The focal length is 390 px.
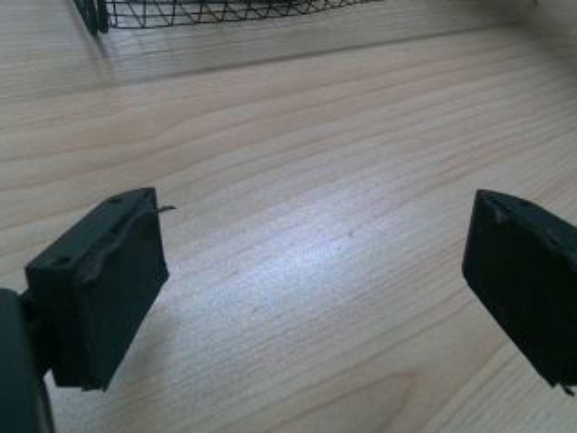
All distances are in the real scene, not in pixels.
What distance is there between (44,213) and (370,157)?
0.13m

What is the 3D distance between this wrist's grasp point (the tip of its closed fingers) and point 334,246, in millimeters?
42

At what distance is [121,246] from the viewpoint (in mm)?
79

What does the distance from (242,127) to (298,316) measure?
87 millimetres

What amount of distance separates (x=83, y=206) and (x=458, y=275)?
145 mm

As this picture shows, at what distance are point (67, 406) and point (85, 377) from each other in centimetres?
4.4

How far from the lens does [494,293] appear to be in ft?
0.30

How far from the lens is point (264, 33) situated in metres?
0.21

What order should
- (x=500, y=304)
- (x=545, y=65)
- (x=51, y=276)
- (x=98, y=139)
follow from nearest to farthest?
(x=51, y=276) → (x=500, y=304) → (x=98, y=139) → (x=545, y=65)

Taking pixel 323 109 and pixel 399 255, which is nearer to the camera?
pixel 399 255

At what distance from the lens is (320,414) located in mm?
119

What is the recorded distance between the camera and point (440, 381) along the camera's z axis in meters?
0.13

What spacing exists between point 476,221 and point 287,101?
0.12 meters

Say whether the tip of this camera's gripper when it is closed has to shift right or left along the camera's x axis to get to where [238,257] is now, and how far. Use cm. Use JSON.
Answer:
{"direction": "left", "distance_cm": 2.8}

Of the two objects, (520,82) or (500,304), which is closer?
(500,304)

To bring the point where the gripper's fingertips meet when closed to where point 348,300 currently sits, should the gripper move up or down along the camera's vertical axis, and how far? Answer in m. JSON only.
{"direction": "down", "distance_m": 0.028}

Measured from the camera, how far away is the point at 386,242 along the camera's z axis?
160 mm

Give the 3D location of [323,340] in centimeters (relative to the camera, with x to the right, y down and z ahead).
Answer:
(1.2, 4.2, 13.2)

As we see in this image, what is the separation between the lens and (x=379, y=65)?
0.737ft

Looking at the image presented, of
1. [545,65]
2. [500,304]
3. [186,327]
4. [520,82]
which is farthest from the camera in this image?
[545,65]

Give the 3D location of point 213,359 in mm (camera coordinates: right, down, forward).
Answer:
(-23, 44, 120)

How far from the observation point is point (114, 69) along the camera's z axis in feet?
0.56

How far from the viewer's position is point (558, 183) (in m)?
0.21

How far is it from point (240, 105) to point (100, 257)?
122 mm

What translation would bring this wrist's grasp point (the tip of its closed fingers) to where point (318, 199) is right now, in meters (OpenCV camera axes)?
(0.002, -0.009, 0.051)

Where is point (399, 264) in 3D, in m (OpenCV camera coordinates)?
(0.044, 0.019, 0.155)

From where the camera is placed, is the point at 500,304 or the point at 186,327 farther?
the point at 186,327
